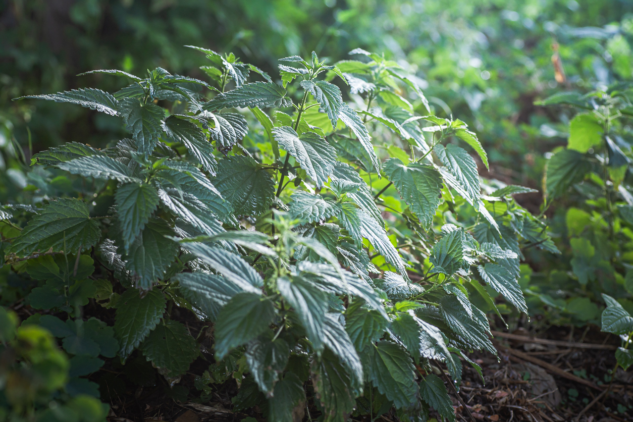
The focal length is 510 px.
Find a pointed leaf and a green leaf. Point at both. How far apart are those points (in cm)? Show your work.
Pointed leaf: pixel (59, 229), depth ≈ 42.4 cm
Green leaf: pixel (84, 99), depth ≈ 43.6 cm
Difference in the image plane ≈ 11.2 cm
Depth difference = 43.6 − 42.4 = 1.2 cm
Distance = √(difference in the image plane² + depth difference²) = √(11.2² + 1.2²) = 11.3 cm
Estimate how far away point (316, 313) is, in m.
0.35
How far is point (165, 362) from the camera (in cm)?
42.9
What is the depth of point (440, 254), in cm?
48.6
